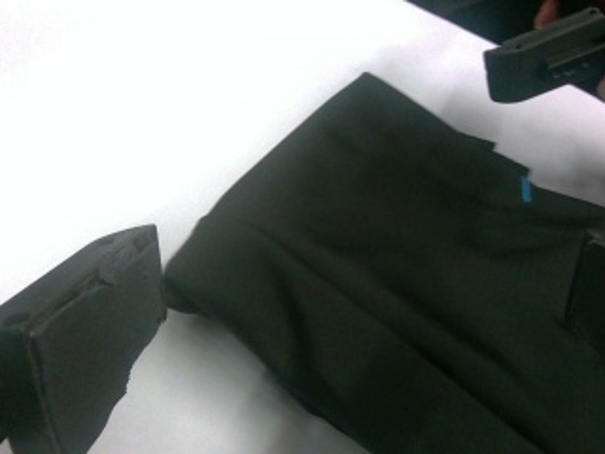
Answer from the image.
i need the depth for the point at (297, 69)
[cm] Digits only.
27.4
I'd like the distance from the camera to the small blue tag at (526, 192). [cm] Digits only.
24.1
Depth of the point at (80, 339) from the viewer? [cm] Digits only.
6.3
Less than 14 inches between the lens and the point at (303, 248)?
Yes
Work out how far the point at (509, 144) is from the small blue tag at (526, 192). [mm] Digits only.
56
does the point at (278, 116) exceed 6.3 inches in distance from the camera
Yes
